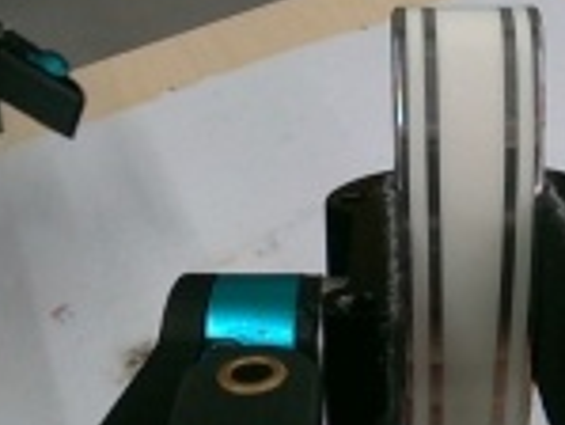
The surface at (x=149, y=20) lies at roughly 67.7 in from the camera.
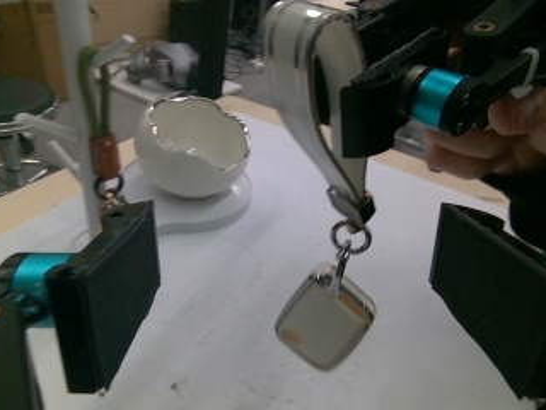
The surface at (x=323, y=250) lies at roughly 17.0 in from the camera.
